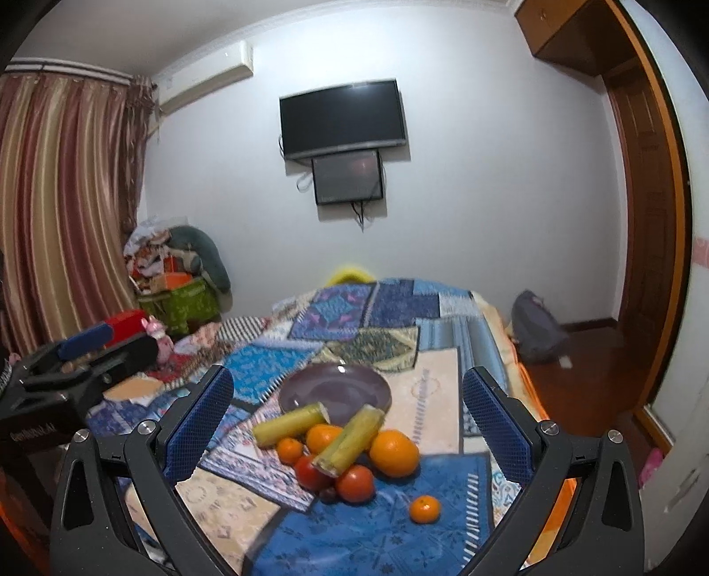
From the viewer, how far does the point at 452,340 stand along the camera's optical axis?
609mm

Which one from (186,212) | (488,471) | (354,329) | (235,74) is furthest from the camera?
(186,212)

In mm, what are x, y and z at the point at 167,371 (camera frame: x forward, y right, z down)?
(921, -738, 319)

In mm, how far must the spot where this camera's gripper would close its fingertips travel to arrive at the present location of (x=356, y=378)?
405

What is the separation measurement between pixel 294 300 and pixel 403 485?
0.807m

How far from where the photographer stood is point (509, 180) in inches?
53.01

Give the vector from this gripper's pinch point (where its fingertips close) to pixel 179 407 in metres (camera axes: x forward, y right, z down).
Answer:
(-0.053, -0.059, 0.003)

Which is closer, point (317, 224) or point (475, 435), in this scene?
point (475, 435)

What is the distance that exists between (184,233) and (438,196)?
65.85 inches

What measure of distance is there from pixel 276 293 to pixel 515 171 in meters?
1.744

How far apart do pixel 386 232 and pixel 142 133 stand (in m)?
2.168

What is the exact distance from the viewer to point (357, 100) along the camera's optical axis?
4.278 feet

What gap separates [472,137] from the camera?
4.305 ft

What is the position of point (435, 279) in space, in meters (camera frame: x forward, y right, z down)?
(1.613, 0.538, -0.090)

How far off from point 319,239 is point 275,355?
1077 millimetres

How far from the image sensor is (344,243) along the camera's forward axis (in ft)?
5.381

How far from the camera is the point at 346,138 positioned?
1.384 meters

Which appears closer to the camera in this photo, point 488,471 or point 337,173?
point 488,471

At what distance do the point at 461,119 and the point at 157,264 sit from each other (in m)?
2.148

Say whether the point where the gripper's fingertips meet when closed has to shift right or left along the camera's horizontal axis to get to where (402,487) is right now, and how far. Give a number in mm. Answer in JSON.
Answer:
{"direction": "right", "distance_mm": 67}

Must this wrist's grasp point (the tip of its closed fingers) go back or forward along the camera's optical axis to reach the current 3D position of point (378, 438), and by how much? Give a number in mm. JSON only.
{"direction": "forward", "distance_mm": 172}

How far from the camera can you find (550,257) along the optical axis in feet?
4.685

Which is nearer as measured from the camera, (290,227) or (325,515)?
(325,515)

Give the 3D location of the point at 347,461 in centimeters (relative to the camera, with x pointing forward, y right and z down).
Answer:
(26.2, 0.0, 18.4)

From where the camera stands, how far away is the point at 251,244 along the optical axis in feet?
5.693

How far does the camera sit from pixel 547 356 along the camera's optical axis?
123.8 cm

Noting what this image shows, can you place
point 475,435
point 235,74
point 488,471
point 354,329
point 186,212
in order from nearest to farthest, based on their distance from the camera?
point 488,471
point 475,435
point 354,329
point 235,74
point 186,212
